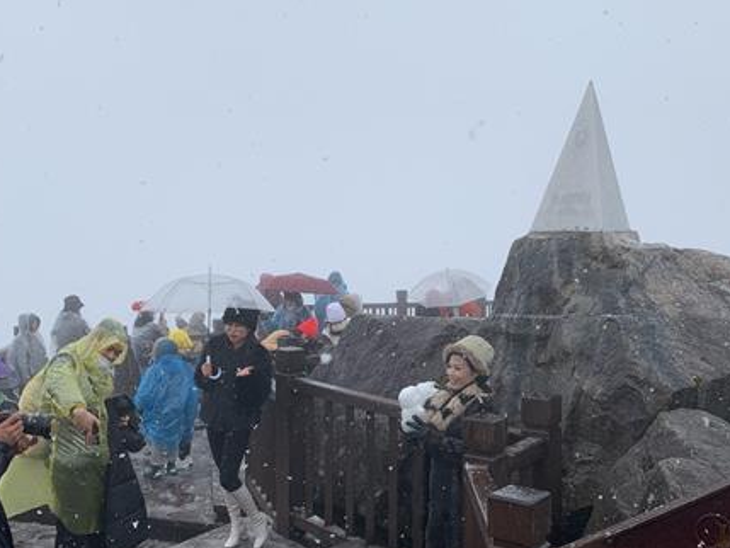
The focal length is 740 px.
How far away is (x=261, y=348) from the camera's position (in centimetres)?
606

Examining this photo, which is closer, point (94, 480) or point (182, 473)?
point (94, 480)

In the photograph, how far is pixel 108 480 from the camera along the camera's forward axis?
16.1 feet

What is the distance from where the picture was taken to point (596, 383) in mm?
5461

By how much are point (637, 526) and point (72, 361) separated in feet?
12.1

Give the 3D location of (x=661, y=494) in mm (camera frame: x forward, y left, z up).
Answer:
(4179, -1711, -1276)

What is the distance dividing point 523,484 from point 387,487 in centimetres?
133

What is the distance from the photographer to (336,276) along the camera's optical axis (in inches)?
653

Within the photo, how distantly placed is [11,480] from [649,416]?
441 cm

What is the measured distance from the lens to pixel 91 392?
4.87 metres

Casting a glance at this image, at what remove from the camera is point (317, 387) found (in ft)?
19.5

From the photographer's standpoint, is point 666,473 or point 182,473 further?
point 182,473

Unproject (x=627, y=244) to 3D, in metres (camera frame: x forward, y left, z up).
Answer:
(6.43, -2.29, 0.25)

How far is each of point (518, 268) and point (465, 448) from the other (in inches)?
120

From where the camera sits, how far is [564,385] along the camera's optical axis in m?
5.73

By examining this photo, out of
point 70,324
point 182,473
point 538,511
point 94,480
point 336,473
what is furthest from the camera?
point 70,324

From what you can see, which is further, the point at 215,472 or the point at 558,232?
the point at 215,472

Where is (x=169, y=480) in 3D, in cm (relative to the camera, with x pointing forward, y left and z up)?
(929, 248, -263)

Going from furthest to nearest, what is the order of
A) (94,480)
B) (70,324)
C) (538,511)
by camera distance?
(70,324) > (94,480) > (538,511)

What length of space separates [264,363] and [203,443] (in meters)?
6.00

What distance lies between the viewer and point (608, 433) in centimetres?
531

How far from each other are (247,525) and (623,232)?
174 inches

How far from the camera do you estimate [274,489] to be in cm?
643
